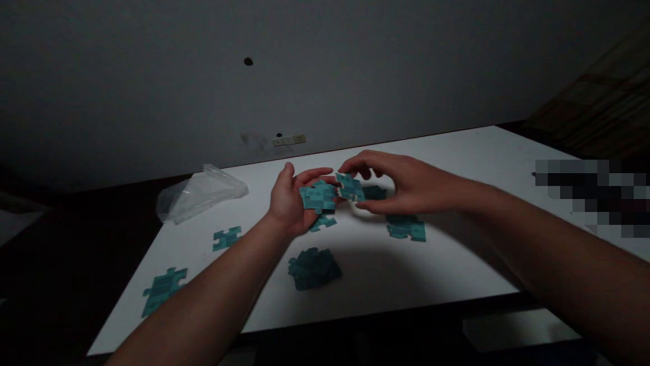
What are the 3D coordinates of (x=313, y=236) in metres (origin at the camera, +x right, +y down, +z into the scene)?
(-0.020, 0.124, 0.298)

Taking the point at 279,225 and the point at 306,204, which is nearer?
the point at 279,225

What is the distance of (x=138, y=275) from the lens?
26.4 centimetres

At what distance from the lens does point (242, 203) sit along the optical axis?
1.249ft

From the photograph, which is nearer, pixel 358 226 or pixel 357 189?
pixel 357 189

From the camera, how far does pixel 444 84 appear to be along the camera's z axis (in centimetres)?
130.0

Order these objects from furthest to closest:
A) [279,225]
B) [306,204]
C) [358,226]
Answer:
[358,226], [306,204], [279,225]

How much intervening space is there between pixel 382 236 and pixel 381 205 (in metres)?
0.112

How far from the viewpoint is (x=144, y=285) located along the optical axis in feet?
0.823

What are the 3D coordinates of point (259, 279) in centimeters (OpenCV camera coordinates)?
(-8.9, 17.1, 22.2)

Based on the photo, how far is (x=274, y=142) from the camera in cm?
127.6

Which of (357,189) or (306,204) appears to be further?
(306,204)

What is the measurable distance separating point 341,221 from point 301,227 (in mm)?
86

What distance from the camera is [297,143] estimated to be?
131.5 centimetres

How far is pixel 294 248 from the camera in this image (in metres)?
0.280

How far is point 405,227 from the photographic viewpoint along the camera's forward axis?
0.982 feet

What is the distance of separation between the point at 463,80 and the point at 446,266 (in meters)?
1.718

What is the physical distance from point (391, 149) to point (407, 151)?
0.145 ft

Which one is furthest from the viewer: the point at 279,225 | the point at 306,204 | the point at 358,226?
the point at 358,226

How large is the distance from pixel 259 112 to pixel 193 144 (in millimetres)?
528

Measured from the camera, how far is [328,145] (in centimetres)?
137.8

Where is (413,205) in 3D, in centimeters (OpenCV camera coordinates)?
(9.9, 3.4, 20.3)

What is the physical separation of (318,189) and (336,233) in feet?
0.346
